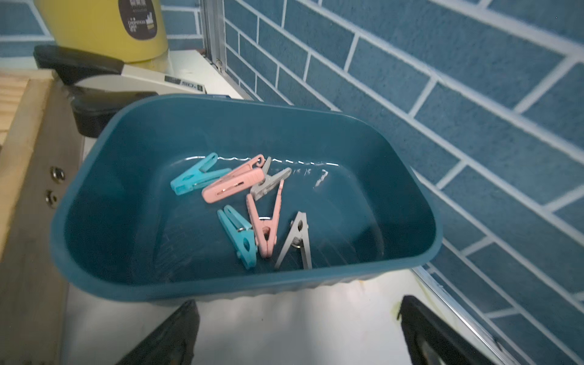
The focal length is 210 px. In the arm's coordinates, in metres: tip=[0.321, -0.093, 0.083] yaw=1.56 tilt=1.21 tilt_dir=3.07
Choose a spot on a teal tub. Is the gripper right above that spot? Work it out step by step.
Teal tub: at (133, 165)
Where the gripper would land: (277, 334)
Gap right in the picture: about -0.124 m
Gap up in the picture: about 0.090 m
Picture right, in the arm's axes = (cos(yaw), sin(yaw)) = (cos(1.56), sin(1.56)) = (0.011, 1.000)
Picture up, in the arm's axes = (-sin(yaw), cos(yaw)) = (-1.000, 0.011)
Move = gap right * picture right + gap up * picture up = -0.124 * (0.011, 1.000) + 0.090 * (-1.000, 0.011) = (-0.091, -0.123) m
New position = tip + move = (0.321, -0.093) + (-0.091, -0.123) = (0.230, -0.216) m
Distance to move = sqrt((-0.091)^2 + (-0.123)^2) = 0.153 m
Lined up (within 0.02 m)? 0.153 >= 0.02, so no
